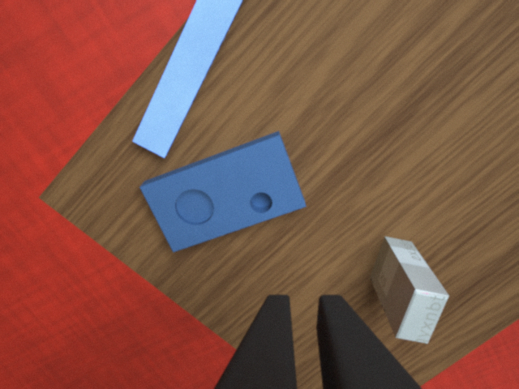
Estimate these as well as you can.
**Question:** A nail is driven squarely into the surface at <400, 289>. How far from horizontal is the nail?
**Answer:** 0°.

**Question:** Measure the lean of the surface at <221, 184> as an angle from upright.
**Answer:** 90°.

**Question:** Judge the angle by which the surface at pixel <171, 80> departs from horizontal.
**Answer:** 0°.

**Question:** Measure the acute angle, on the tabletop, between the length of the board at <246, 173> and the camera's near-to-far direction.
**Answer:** 67°.

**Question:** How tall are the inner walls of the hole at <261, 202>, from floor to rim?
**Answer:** 0.8 centimeters.

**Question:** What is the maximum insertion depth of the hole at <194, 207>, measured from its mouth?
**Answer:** 0.4 centimeters.

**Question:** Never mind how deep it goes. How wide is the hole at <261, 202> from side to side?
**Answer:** 1.2 centimeters.

